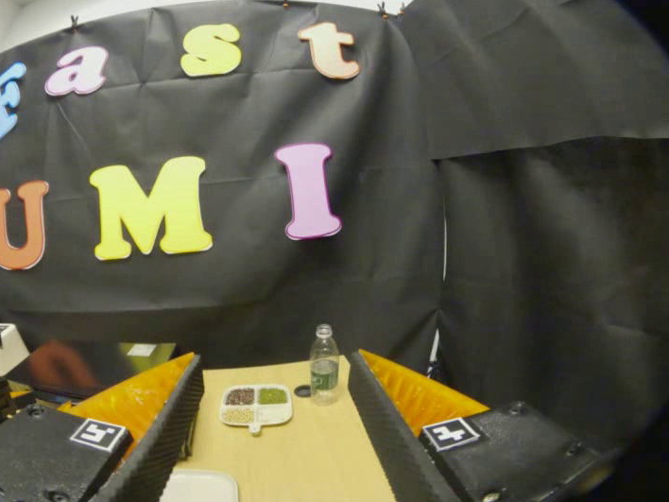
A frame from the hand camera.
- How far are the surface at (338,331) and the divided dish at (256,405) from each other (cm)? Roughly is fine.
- About 42 centimetres.
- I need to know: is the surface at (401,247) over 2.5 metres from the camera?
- No.
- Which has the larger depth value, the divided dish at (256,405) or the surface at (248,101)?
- The surface at (248,101).
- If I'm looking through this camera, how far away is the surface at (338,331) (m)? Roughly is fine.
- About 0.96 metres.
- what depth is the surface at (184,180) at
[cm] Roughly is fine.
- About 76 centimetres.
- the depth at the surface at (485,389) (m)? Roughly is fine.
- About 0.81 metres.
